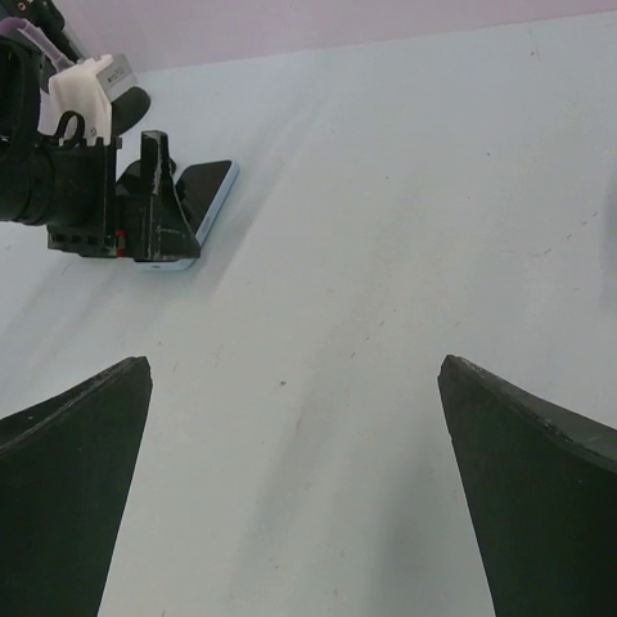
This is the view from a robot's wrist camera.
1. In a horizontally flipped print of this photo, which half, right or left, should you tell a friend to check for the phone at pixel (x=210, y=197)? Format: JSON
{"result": "right"}
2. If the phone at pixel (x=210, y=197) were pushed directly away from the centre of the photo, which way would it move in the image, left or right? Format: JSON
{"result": "left"}
